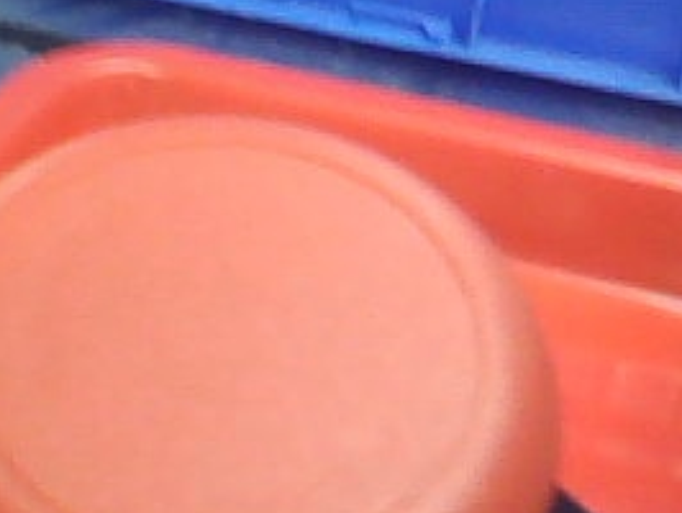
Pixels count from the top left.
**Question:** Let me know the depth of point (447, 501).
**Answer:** About 3 inches

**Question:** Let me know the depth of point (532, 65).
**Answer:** About 15 inches

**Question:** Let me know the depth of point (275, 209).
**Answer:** About 3 inches

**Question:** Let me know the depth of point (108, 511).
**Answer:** About 3 inches

